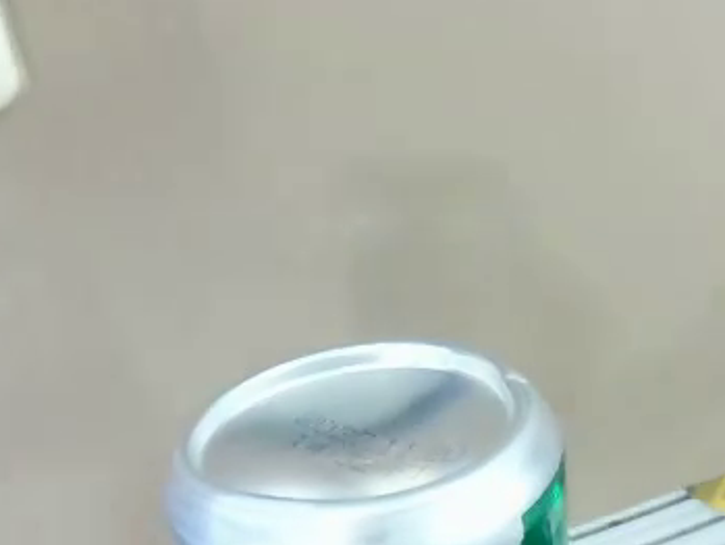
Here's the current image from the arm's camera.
camera to the spot at (94, 362) distance pls
A rough figure will do.
16 inches
What is the depth value of the spot at (30, 144)? A rough figure will do.
16 inches
Please tell me the depth of the spot at (364, 283) as seen from the camera. A rough figure will do.
16 inches
whats closer to the camera the spot at (422, 246) or the spot at (713, 500)
The spot at (422, 246)
